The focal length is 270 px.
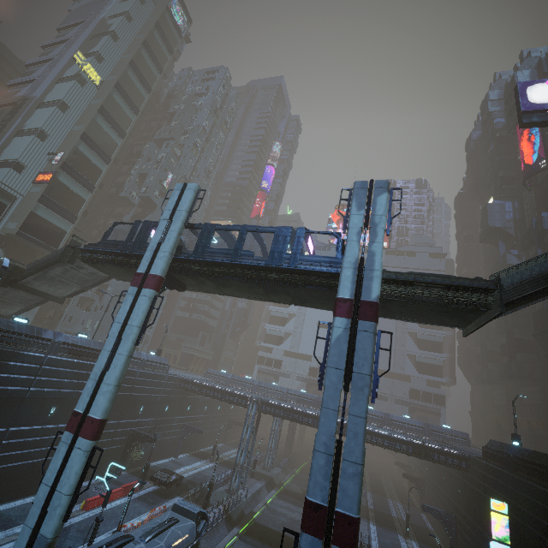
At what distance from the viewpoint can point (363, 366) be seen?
42.5 feet

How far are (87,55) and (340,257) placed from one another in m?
59.2

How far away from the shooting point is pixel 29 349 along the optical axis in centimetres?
2430

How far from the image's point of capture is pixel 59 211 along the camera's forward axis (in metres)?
40.1

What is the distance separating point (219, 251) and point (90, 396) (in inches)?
464

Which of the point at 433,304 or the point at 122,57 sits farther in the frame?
the point at 122,57

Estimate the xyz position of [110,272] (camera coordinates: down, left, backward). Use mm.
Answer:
(-120, 15279, -25531)

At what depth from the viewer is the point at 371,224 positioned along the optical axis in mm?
15961

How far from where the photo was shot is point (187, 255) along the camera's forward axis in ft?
65.1

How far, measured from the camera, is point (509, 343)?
48531 millimetres

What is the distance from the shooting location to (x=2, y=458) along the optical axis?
22500 mm

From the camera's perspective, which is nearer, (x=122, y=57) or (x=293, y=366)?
(x=122, y=57)

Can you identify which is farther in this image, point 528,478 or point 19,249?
point 19,249

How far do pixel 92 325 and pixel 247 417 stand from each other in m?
31.4

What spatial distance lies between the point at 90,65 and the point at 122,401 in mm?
52264

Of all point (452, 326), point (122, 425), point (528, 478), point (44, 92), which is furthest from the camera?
point (44, 92)

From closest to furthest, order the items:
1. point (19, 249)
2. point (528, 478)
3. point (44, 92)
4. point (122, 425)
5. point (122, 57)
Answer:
1. point (528, 478)
2. point (122, 425)
3. point (19, 249)
4. point (44, 92)
5. point (122, 57)

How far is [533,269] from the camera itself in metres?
14.3

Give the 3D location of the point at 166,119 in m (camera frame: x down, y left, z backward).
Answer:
(-39.17, 27.23, -69.44)

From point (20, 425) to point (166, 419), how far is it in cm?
2070

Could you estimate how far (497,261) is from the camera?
5709 centimetres

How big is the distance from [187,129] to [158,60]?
13.7 m

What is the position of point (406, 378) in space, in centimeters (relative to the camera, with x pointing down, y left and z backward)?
(2780, -3506, -7262)
